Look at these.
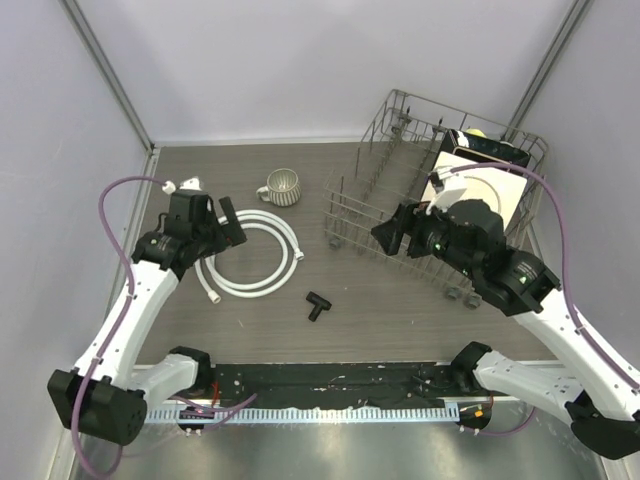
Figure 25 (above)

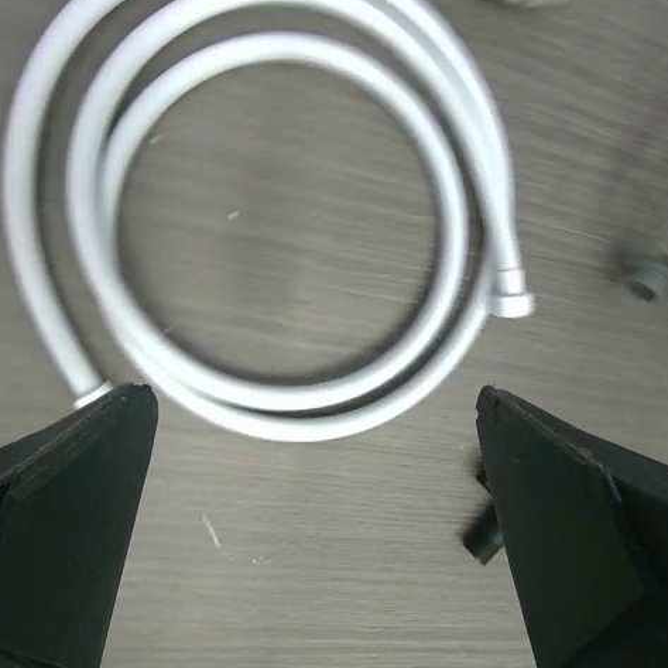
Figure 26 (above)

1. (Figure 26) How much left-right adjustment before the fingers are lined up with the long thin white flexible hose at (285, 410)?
left 2.0 cm
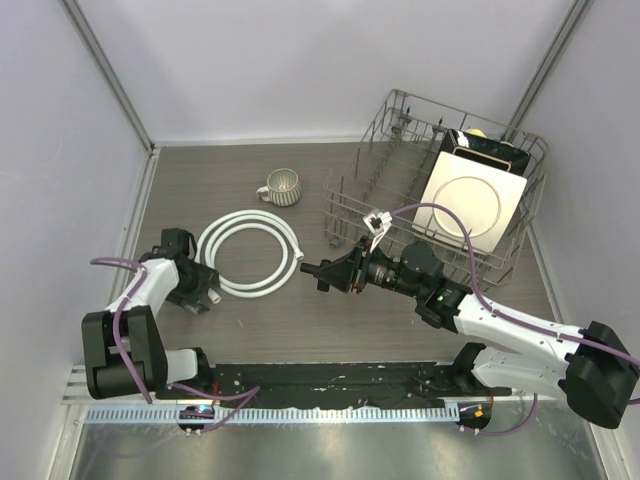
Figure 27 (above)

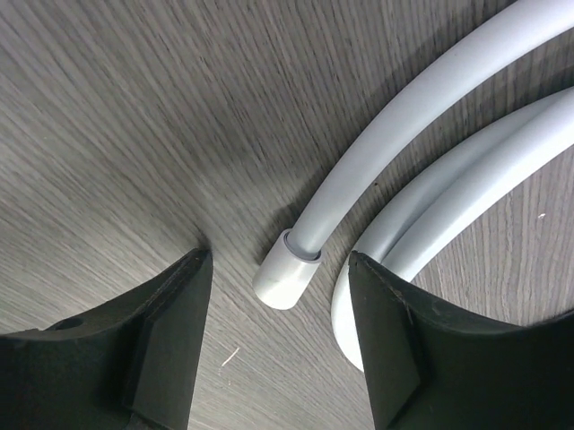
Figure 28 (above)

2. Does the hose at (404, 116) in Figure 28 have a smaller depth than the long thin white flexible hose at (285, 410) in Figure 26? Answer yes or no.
yes
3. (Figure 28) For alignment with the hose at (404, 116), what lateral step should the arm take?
right 4.0 cm
